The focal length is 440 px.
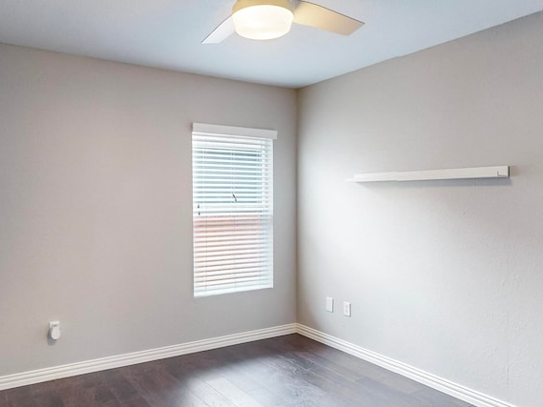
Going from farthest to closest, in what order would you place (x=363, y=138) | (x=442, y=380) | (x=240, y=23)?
(x=363, y=138) > (x=442, y=380) > (x=240, y=23)

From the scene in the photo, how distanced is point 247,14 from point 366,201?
2101 millimetres

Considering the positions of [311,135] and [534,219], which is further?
[311,135]

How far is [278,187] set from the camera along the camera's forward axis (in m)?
4.28

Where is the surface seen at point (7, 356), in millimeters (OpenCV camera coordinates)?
(-1845, 1073, 3039)

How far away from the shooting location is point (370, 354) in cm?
356

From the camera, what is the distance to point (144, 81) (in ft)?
11.7

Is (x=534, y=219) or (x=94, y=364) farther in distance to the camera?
(x=94, y=364)

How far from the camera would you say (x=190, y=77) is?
377cm

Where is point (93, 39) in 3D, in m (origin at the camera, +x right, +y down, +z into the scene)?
(-1.20, -1.11, 2.94)

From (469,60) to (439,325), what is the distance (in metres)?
1.80

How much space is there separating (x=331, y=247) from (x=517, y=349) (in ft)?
5.60

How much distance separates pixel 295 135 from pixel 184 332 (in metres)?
2.13

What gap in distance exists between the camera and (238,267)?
13.4 ft

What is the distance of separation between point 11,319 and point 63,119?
4.85ft

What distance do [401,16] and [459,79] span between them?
664 millimetres

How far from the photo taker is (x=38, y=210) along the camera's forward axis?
124 inches

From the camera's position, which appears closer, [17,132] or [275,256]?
[17,132]

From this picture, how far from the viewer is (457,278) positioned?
2933mm

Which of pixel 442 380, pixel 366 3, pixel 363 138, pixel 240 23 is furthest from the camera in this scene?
pixel 363 138

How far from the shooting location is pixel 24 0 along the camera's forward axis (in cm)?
234

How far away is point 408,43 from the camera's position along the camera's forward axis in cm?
303

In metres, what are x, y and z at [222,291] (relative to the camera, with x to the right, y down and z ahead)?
(-0.44, 0.80, 3.98)
